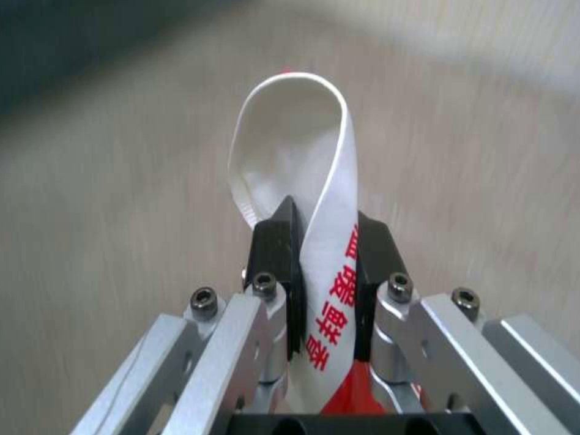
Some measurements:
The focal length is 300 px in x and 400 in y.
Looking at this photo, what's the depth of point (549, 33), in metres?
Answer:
Approximately 0.256 metres.
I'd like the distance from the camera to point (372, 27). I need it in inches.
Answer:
Approximately 9.5 inches.
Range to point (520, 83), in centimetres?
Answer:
Approximately 22.6 centimetres.
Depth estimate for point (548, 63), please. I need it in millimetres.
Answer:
Approximately 238 millimetres.
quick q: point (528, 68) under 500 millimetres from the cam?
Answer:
Yes.
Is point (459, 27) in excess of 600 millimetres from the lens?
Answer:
No.
